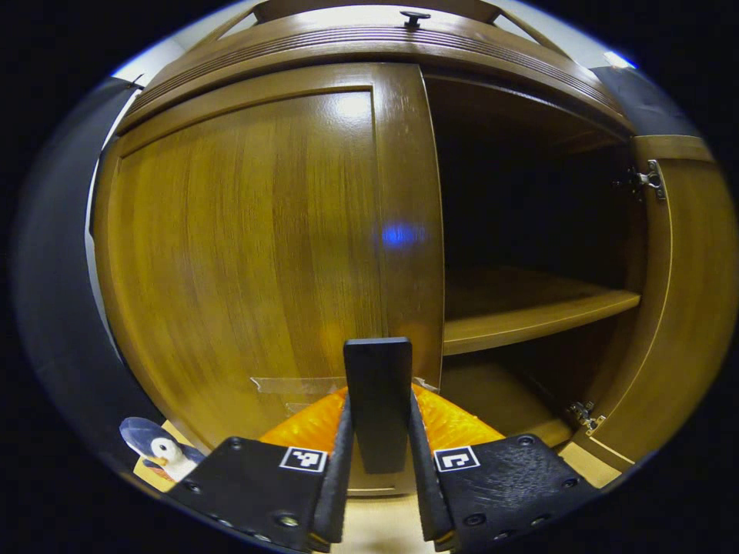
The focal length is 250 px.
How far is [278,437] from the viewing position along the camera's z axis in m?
0.075

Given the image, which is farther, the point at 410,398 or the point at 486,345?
the point at 486,345

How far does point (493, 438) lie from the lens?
0.065 m

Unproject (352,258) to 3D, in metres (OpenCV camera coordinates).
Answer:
(-0.009, -0.011, 0.128)

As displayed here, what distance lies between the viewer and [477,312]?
194 millimetres

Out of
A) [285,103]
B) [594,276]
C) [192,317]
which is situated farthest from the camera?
[594,276]

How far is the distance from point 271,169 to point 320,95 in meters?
0.059

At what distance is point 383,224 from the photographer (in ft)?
0.404

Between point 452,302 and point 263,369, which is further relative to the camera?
point 452,302

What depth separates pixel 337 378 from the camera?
0.143 metres

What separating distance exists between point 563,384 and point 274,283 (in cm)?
43.9

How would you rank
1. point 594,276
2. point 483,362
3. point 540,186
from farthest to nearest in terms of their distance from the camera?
point 483,362 > point 540,186 > point 594,276

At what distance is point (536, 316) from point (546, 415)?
31.3 cm

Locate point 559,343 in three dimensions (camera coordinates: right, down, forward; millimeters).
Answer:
(311, 127, 304)

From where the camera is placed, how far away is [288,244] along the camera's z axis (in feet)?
0.406

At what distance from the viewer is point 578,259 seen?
0.250m

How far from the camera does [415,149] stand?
0.373ft

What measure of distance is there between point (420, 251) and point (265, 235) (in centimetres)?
8.3

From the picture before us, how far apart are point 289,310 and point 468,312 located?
0.478 ft

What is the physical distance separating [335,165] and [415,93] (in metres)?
0.072

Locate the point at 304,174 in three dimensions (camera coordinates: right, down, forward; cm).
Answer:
(-3.5, -6.1, 11.6)

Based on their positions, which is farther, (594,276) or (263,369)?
(594,276)

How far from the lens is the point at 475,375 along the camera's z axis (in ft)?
1.511
